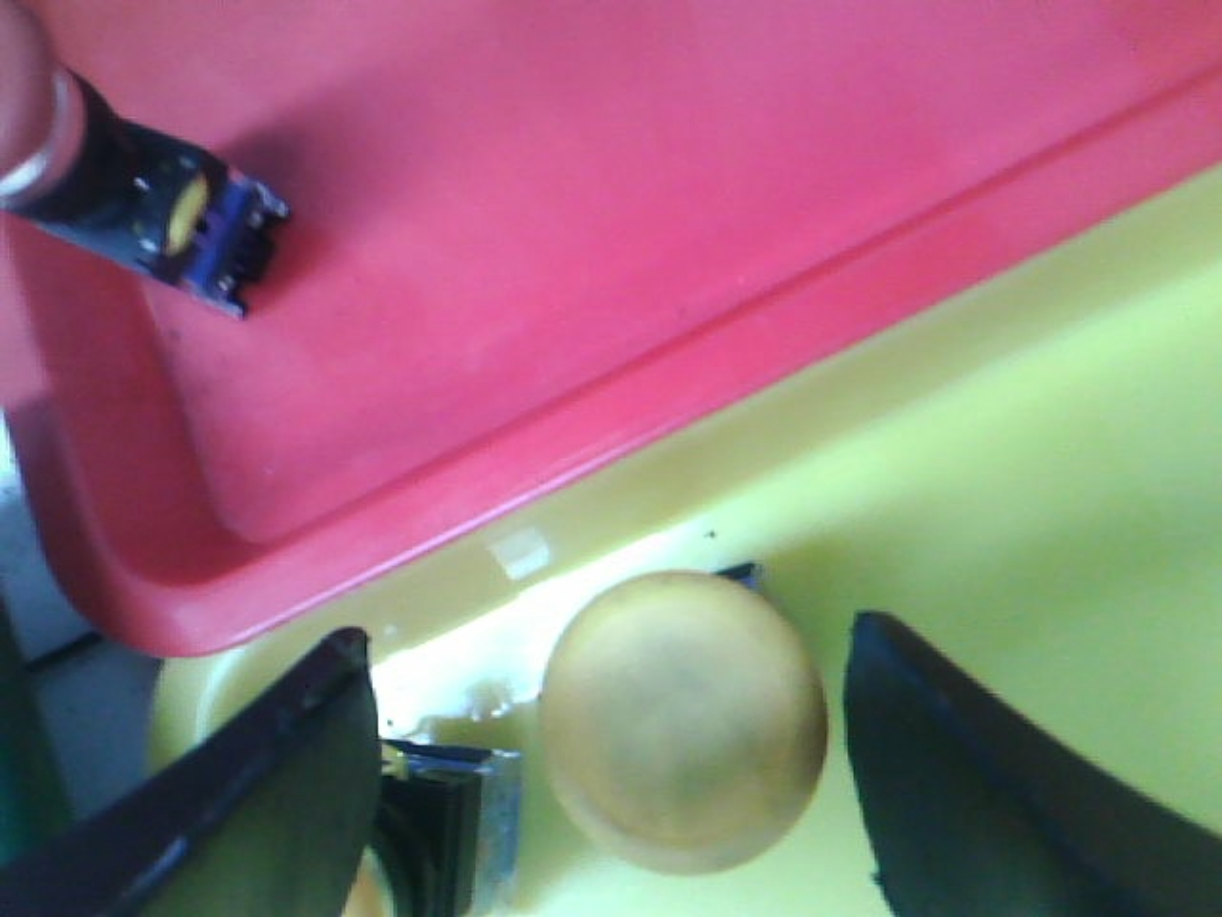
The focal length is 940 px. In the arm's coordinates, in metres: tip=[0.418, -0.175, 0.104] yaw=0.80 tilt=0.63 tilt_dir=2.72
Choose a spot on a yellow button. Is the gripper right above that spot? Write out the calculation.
Yellow button: at (682, 719)
Going straight down, the gripper lands at: (640, 692)
Offset right in the image ≈ 0.005 m
Offset up in the image ≈ -0.004 m
Image right, in the arm's axes = (cos(yaw), sin(yaw)) = (cos(0.80), sin(0.80)) = (0.697, 0.717)
Image up, in the arm's axes = (-sin(yaw), cos(yaw)) = (-0.717, 0.697)
Move = offset right × image right + offset up × image up = 0.005 × (0.697, 0.717) + (-0.004) × (-0.717, 0.697) = (0.006, 0.001) m
Goal = tip + move = (0.418, -0.175) + (0.006, 0.001) = (0.424, -0.174) m
Length of the move = √(0.006² + 0.001²) = 0.006 m
Lined up (within 0.02 m)? 0.006 < 0.02, so yes
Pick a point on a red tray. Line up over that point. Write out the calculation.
Red tray: at (575, 251)
Going straight down, the gripper lands at: (640, 692)
Offset right in the image ≈ -0.028 m
Offset up in the image ≈ 0.094 m
Image right, in the arm's axes = (cos(yaw), sin(yaw)) = (cos(0.80), sin(0.80)) = (0.697, 0.717)
Image up, in the arm's axes = (-sin(yaw), cos(yaw)) = (-0.717, 0.697)
Move = offset right × image right + offset up × image up = -0.028 × (0.697, 0.717) + 0.094 × (-0.717, 0.697) = (-0.087, 0.045) m
Goal = tip + move = (0.418, -0.175) + (-0.087, 0.045) = (0.331, -0.130) m
Length of the move = √((-0.087)² + 0.045²) = 0.098 m
Lined up before moving (within 0.02 m)? 0.098 ≥ 0.02, so no
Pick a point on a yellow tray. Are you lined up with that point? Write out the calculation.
Yellow tray: at (1032, 480)
Going straight down, the gripper lands at: (640, 692)
Offset right in the image ≈ 0.063 m
Offset up in the image ≈ 0.037 m
Image right, in the arm's axes = (cos(yaw), sin(yaw)) = (cos(0.80), sin(0.80)) = (0.697, 0.717)
Image up, in the arm's axes = (-sin(yaw), cos(yaw)) = (-0.717, 0.697)
Move = offset right × image right + offset up × image up = 0.063 × (0.697, 0.717) + 0.037 × (-0.717, 0.697) = (0.017, 0.071) m
Goal = tip + move = (0.418, -0.175) + (0.017, 0.071) = (0.435, -0.104) m
Length of the move = √(0.017² + 0.071²) = 0.073 m
Lined up (within 0.02 m)? 0.073 ≥ 0.02, so no
